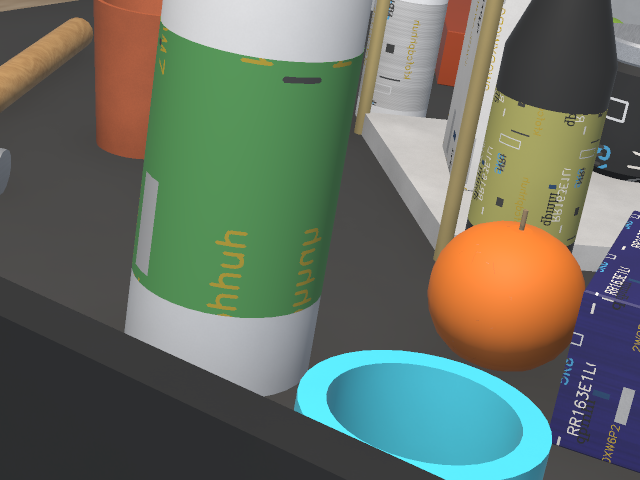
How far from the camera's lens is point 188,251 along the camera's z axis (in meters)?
0.575

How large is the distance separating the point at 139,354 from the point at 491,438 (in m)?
0.194

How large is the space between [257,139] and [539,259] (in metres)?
0.160

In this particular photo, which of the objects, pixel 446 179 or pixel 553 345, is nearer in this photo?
pixel 553 345

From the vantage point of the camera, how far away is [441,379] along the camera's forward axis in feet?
1.810

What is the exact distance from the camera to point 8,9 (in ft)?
3.813

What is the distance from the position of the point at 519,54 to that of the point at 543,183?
68 mm

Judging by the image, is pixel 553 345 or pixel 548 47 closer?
pixel 553 345

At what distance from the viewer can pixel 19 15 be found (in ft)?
3.767

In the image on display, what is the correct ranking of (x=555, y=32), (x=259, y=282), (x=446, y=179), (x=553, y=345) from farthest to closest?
(x=446, y=179) → (x=555, y=32) → (x=553, y=345) → (x=259, y=282)

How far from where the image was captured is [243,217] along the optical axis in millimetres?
566

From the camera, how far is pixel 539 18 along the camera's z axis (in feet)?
2.258

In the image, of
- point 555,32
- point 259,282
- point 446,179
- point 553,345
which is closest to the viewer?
point 259,282

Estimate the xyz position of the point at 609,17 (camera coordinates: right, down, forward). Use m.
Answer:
(0.148, -0.113, 0.690)

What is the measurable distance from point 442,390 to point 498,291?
8.9 cm

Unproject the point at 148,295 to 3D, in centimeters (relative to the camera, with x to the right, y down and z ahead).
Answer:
(-7.5, 2.4, 59.5)

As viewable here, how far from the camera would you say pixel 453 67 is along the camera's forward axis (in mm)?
1150

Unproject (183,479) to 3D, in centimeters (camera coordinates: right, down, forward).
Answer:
(-3.9, 6.8, 38.5)

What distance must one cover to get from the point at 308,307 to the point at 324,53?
12.0cm

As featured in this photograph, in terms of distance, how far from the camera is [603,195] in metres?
0.895

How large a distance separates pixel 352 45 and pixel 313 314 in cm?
12.7

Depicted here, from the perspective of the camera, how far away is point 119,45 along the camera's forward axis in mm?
832
